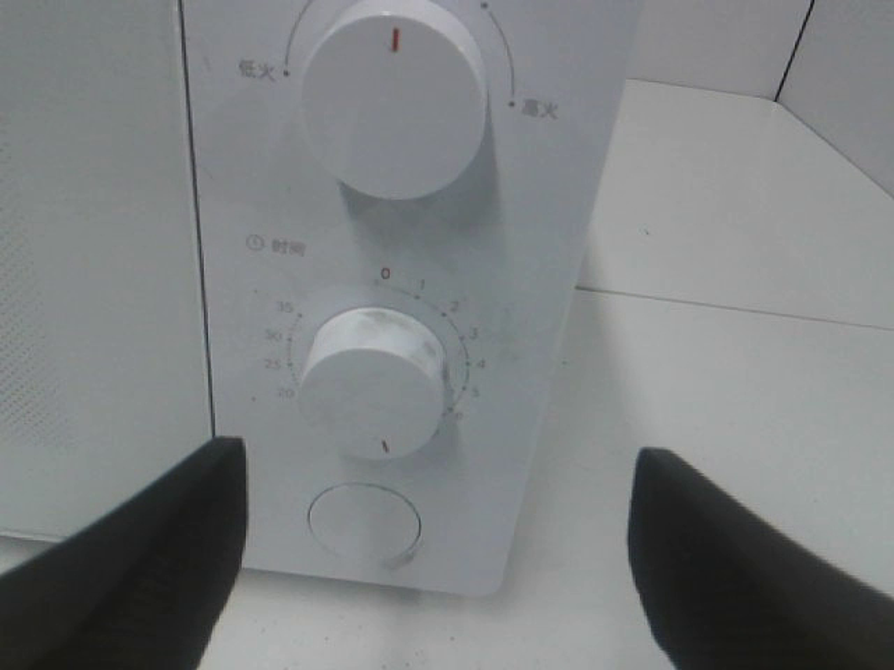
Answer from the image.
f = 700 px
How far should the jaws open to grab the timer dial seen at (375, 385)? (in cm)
3.5 centimeters.
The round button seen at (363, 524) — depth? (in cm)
22.0 centimeters.
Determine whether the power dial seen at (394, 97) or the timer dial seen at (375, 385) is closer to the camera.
The power dial.
